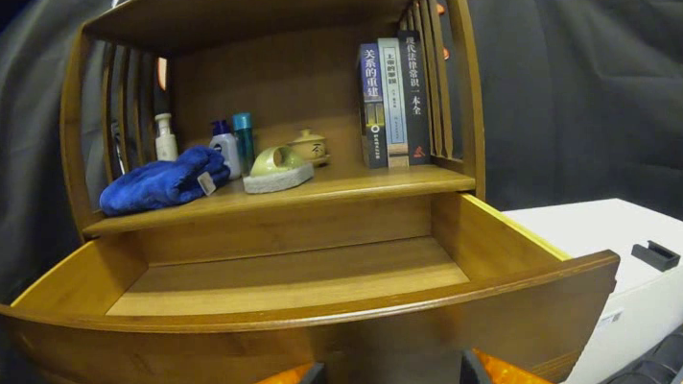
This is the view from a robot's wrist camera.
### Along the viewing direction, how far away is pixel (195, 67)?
~66.7 cm.

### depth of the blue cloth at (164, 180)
~39.7 cm.

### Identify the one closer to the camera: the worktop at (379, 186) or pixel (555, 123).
The worktop at (379, 186).

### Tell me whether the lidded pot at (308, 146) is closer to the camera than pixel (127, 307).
No.

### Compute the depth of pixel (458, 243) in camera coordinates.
~36.9 cm.

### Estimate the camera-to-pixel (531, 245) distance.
~19.7 cm.

